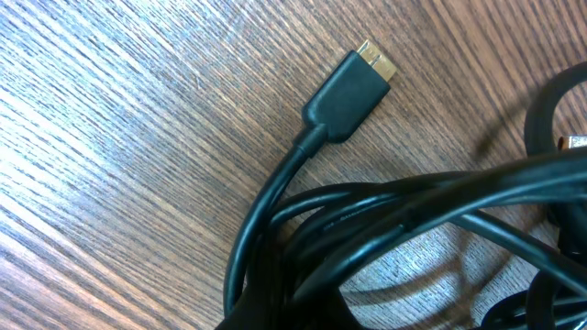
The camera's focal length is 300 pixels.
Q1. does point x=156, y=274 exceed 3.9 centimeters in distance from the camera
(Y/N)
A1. Y

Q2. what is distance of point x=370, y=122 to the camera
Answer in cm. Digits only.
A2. 9.1

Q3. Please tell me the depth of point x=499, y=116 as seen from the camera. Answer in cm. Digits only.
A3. 9.6

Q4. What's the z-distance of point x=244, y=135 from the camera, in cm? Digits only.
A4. 8.7

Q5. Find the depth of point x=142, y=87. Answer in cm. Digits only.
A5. 7.9

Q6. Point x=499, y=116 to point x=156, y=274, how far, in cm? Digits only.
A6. 12.3

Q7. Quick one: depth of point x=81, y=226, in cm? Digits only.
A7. 8.8

